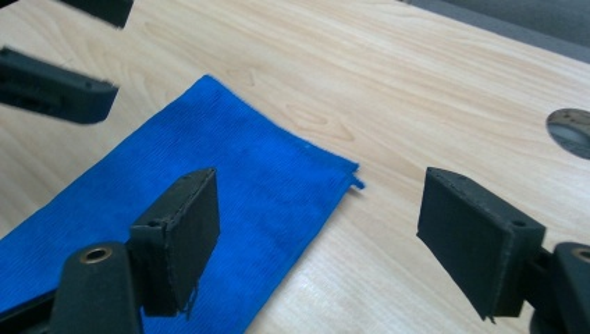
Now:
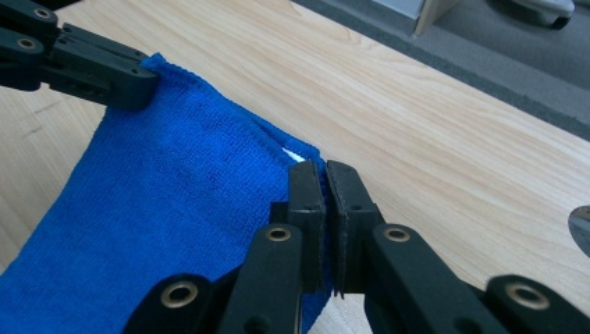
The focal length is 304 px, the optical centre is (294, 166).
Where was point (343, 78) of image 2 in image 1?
[329, 22]
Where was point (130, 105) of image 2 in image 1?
moved
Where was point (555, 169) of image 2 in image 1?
[534, 81]
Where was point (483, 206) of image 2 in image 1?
[467, 117]
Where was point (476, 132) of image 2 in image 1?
[458, 57]
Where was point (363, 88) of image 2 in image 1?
[350, 29]
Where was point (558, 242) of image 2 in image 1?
[537, 140]
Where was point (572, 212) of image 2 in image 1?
[550, 115]
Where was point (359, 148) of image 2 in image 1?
[349, 79]
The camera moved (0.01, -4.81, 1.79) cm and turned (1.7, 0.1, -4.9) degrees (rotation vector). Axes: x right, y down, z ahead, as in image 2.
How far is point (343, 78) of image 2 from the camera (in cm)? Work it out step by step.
Same point in image 1: (329, 22)
Lens distortion: small
Corrected for the turn = (329, 22) rotated by (-1.7, -0.1, 4.9) degrees = (340, 36)
Disparity in y = 36 − 78 = -42 px
Pixels from centre = 36 − 166 = -130 px
Depth = (focal length × move down − pixels from centre × move ahead) ÷ disparity = (304 × (-4.81) − (-130) × 1.79) ÷ (-42) = (-1462.24 − (-232.7)) ÷ (-42) = -1229.54 ÷ (-42) = 29.3 cm
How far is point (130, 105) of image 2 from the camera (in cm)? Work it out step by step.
Same point in image 1: it moved, so can't triangulate
Depth by eye ≈ 14.0 cm
